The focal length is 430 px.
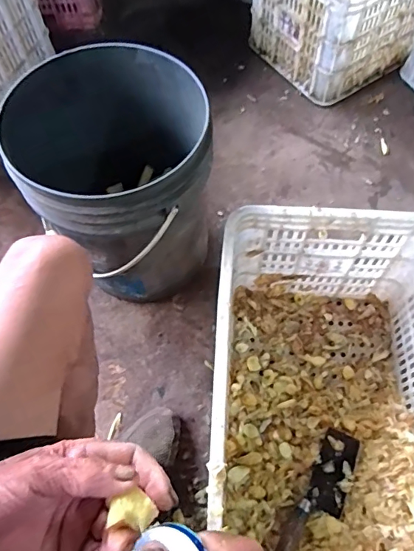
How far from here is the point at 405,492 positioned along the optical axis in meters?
0.658

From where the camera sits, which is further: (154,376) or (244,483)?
(154,376)

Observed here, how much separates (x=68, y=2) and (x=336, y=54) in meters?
0.788

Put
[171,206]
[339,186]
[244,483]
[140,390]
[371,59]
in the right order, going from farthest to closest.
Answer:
1. [371,59]
2. [339,186]
3. [140,390]
4. [244,483]
5. [171,206]

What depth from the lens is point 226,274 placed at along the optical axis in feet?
2.006

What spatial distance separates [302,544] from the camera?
26.17 inches

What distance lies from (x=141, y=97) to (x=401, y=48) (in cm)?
82.8

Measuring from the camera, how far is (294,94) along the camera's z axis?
1202 millimetres

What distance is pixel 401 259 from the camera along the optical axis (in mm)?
749

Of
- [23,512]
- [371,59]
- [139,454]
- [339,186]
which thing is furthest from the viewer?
[371,59]

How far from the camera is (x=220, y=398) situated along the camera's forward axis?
53.3 centimetres

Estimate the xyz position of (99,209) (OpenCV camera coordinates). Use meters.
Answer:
(-0.141, -0.087, 0.593)

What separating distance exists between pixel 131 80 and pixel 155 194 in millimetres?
295

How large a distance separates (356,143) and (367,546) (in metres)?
0.902

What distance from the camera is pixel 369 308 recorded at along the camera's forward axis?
876mm

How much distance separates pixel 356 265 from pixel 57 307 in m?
0.531

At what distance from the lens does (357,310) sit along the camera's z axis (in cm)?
87.4

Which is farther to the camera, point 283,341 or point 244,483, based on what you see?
point 283,341

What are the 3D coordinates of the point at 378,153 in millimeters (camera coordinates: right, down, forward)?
(444, -312, 1093)

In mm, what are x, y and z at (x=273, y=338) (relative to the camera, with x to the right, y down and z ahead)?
(134, 126, 849)

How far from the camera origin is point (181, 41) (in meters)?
1.418

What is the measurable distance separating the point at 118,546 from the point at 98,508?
43mm

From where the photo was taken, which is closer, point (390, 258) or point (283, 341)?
point (390, 258)
